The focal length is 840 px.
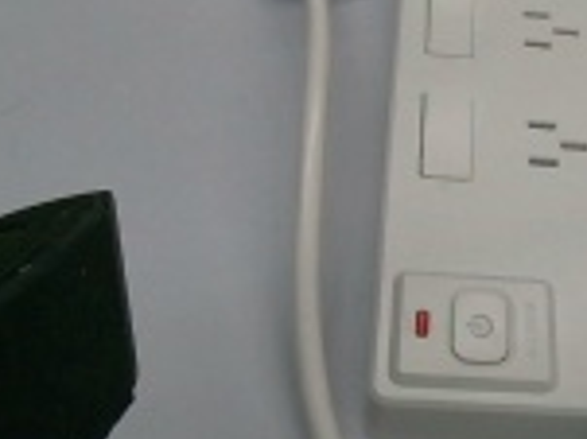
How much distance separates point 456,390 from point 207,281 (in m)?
0.078

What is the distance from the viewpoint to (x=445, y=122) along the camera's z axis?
0.746 feet

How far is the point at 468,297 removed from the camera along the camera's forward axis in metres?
0.196

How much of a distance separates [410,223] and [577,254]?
0.043m

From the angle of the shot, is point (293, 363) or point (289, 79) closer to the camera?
point (293, 363)

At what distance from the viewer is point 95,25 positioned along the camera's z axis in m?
0.286

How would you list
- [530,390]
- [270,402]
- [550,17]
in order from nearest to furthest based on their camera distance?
[530,390], [270,402], [550,17]

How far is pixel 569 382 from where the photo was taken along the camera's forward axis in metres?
0.185

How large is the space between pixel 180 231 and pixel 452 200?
0.250ft

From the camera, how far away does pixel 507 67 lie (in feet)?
0.780

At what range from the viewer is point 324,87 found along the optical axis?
0.767 ft

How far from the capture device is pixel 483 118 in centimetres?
22.8

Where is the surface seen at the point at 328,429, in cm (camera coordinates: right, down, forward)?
(0.9, 4.9, 19.9)

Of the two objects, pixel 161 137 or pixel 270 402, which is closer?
pixel 270 402

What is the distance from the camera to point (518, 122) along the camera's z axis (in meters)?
0.227

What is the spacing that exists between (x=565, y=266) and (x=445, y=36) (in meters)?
0.082

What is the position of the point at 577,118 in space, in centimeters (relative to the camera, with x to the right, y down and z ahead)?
(8.0, -2.9, 22.7)

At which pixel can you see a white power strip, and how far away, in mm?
(542, 145), 223 mm
